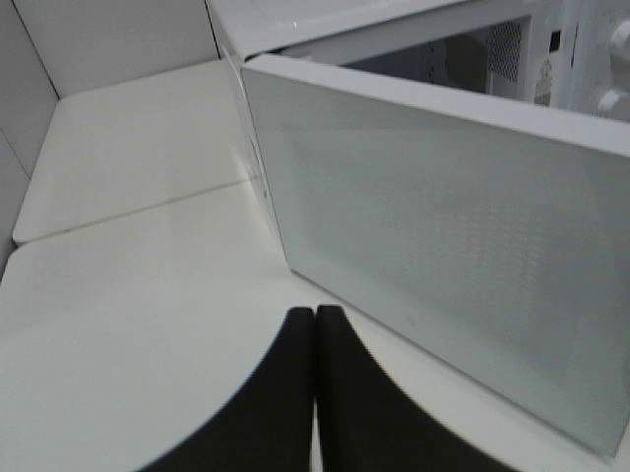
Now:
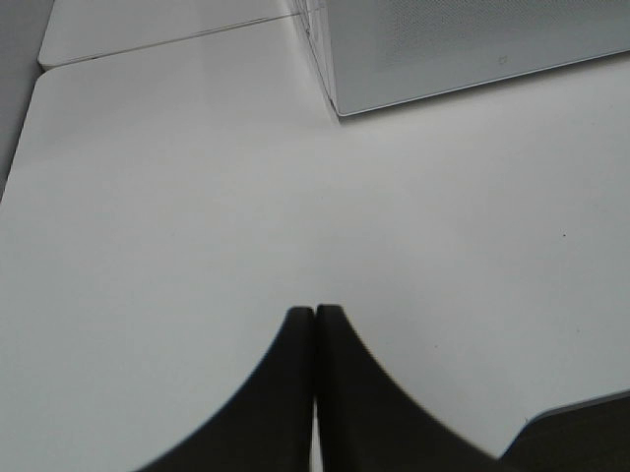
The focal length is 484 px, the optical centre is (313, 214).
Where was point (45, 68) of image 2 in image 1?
[19, 244]
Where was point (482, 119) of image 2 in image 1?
hidden
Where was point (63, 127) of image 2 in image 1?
[34, 300]
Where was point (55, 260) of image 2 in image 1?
[21, 439]
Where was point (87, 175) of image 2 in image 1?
[56, 346]
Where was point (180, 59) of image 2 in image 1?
[149, 225]
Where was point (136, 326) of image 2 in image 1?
out of view
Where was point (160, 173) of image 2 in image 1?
[130, 337]
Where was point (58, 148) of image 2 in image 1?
[28, 322]
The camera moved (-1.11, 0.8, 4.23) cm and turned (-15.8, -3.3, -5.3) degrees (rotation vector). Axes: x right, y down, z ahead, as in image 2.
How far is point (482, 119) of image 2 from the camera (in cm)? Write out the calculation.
Same point in image 1: hidden, so can't triangulate
Depth by eye ≈ 49.4 cm
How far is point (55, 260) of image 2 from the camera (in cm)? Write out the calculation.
Same point in image 1: (21, 439)
Lens distortion: small
Corrected for the turn = (21, 439) rotated by (15.8, 3.3, 5.3) degrees = (66, 265)
Shift in x = 66 - 55 = 11 px
Pixels from centre = 66 - 313 = -247 px
Depth = (focal length * move right - pixels from centre * move ahead) / shift = (484 * (-1.11) - (-247) * 4.23) / 11 = (-537.24 - (-1044.81)) / 11 = 507.57 / 11 = 46.1 cm
